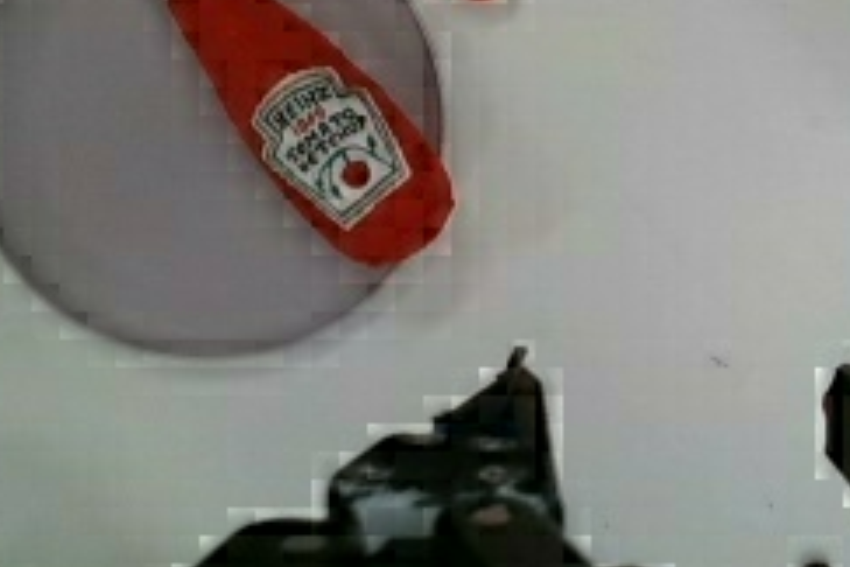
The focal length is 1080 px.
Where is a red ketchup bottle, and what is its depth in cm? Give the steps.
Position in the image: (344, 152)
Edges: (233, 119), (322, 40)
Size in the image = sqrt((322 - 233)^2 + (119 - 40)^2) = 119 px
Real size ≈ 5.4 cm
Depth = focal length * real size / size in the image = 1080 * 5.4 / 119 = 49.0 cm
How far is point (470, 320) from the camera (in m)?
0.55
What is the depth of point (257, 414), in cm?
54.4
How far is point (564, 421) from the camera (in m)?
0.56
